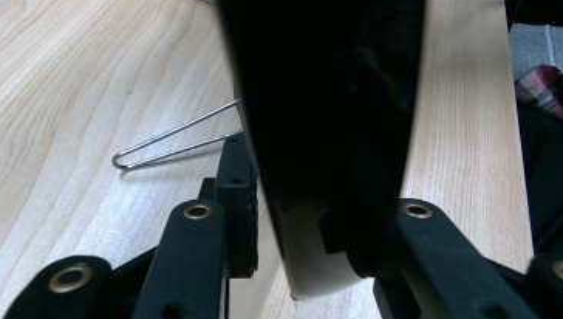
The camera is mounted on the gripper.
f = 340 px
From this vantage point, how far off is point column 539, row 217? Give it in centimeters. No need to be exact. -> Around 28 centimeters.
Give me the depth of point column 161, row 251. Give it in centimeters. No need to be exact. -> Estimated at 6 centimeters.
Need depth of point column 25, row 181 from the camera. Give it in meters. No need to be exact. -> About 0.16 meters from the camera.
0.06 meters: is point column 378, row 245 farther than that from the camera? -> Yes
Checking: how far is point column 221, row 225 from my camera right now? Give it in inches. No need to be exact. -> The depth is 3 inches.
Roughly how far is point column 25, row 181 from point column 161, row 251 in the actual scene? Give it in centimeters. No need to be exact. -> Somewhere around 15 centimeters.
